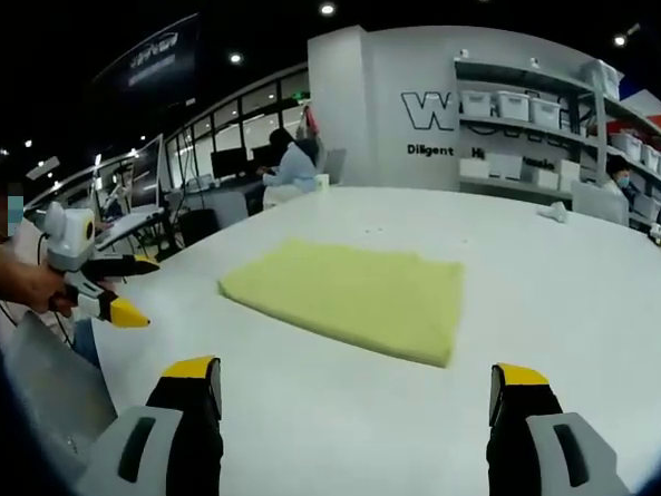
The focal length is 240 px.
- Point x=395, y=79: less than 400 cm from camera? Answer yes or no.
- Yes.
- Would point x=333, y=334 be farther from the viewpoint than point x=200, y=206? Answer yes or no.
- No.
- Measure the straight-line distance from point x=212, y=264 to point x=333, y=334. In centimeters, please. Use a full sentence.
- The Euclidean distance from point x=212, y=264 to point x=333, y=334 measures 35.6 cm.
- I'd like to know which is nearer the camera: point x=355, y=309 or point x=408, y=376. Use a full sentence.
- Of point x=355, y=309 and point x=408, y=376, the camera is closer to point x=408, y=376.
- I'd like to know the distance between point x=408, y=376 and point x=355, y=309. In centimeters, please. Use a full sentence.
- The real-world distance between point x=408, y=376 and point x=355, y=309 is approximately 11.7 cm.
